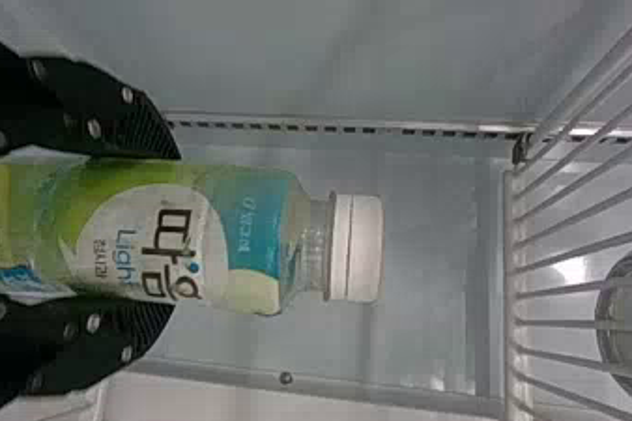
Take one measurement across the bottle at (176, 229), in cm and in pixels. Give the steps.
True size ≈ 5.0 cm
Edges: (172, 302), (180, 164)
Size in the image = √((180 − 172)² + (302 − 164)²) = 138 px
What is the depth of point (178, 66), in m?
0.246
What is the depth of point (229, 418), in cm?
28.1
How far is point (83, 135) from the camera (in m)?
0.126
